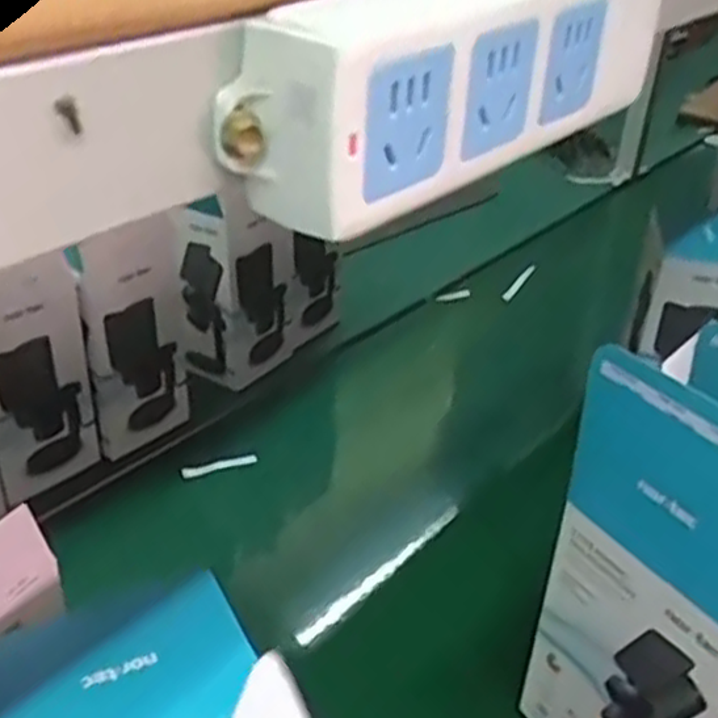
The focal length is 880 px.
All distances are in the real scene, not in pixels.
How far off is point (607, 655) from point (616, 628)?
0.093 ft

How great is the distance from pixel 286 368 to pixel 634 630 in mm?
712

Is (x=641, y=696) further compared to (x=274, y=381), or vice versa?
(x=274, y=381)

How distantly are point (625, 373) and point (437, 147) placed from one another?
0.320 meters

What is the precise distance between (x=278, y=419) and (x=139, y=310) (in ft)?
1.297

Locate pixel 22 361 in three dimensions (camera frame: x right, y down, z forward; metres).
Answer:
(-0.327, 0.003, 0.850)

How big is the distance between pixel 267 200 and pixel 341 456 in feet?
6.852

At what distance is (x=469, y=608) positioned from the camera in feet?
7.503

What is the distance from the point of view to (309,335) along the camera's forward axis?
1.189m

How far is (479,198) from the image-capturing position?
167.3cm

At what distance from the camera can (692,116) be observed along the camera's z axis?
1769 millimetres

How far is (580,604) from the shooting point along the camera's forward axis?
636mm

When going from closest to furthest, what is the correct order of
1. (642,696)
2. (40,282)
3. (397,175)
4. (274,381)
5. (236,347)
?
(397,175), (642,696), (40,282), (236,347), (274,381)

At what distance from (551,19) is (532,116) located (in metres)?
0.028

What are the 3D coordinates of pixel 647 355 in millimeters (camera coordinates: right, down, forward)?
(332, -4, 1028)

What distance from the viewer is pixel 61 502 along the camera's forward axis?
97.7 cm

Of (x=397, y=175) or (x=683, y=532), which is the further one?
(x=683, y=532)

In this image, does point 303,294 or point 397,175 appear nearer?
point 397,175

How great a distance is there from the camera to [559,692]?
68.0 cm

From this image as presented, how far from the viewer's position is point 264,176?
22.4 centimetres

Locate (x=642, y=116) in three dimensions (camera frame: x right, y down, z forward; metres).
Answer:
(0.516, -0.442, 1.645)

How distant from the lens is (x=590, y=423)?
56.8cm

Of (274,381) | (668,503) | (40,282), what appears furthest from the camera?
(274,381)
